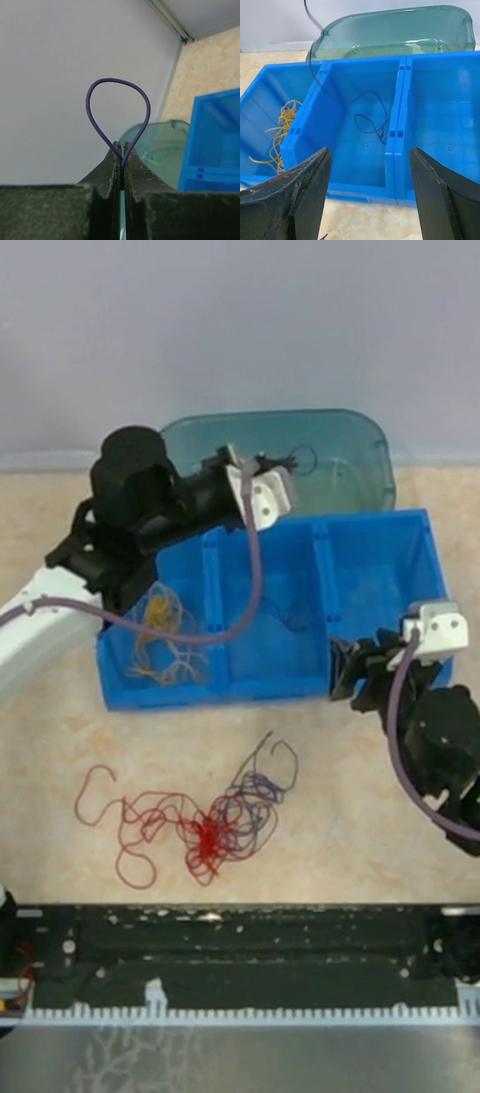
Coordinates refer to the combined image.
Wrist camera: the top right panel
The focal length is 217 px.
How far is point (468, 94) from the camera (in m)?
0.41
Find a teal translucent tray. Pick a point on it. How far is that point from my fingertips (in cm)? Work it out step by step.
Where the fingertips would meet: pixel (371, 151), depth ≈ 14.9 cm
Teal translucent tray: pixel (400, 30), depth ≈ 58.2 cm
Forward = object depth − fingertip depth = 58.2 − 14.9 = 43.3 cm
Right of the fingertips ≈ 6.6 cm
Down from the fingertips ≈ -26.7 cm
Distance = √(forward² + right² + down²) = √(43.3² + 6.6² + (-26.7)²) = 51.3 cm
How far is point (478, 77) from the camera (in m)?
0.38
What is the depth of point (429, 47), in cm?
57.2
